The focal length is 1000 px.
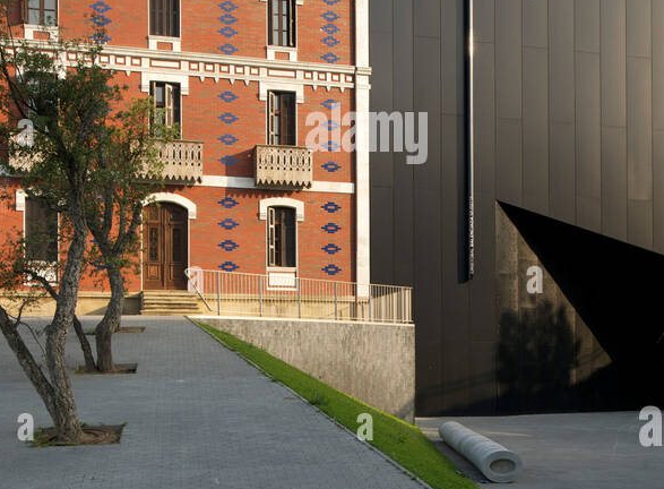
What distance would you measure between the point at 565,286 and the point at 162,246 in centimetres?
1248

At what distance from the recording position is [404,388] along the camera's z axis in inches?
1122

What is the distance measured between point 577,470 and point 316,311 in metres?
12.6

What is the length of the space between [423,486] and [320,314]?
18654mm

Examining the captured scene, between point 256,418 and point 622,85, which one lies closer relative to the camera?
point 256,418

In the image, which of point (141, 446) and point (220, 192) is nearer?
point (141, 446)

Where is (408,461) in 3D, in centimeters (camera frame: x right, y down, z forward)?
(103, 287, 1352)

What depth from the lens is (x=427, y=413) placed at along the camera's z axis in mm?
29914

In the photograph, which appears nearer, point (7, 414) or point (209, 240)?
point (7, 414)

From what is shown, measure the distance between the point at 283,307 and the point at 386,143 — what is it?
5911mm

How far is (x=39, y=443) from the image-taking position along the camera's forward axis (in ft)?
45.3

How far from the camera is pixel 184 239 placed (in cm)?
3040

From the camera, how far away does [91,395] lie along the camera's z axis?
17296 millimetres

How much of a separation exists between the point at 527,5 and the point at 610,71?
3361mm

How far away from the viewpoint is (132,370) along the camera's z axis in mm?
19677

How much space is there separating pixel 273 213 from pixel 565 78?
9.97 metres

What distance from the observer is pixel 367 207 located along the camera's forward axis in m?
30.8

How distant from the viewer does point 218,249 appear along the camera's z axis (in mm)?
30445

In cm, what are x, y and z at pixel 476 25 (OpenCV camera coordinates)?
(445, -672, 3034)

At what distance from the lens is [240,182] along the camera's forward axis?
30.6 meters

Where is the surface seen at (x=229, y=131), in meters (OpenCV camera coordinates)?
(-3.14, -3.45, 30.67)
